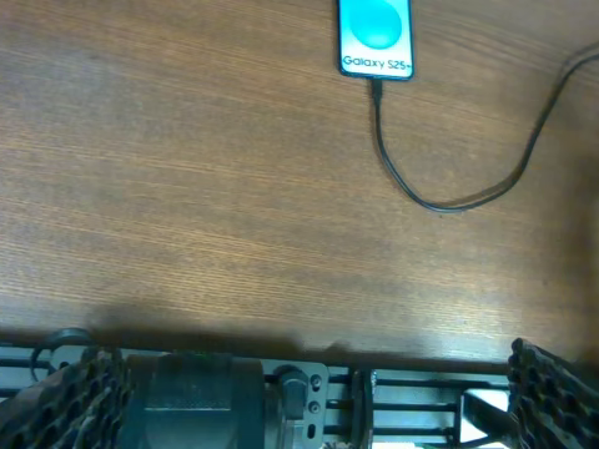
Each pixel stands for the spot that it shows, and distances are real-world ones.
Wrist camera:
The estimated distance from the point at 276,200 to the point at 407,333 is 172 millimetres.
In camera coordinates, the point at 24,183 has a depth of 325 millimetres.
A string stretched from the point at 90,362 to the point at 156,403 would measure 106 millimetres.
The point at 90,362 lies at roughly 84 millimetres from the camera.
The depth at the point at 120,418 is 97 millimetres.
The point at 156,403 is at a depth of 177 millimetres.
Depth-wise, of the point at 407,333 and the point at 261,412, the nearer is the point at 261,412.
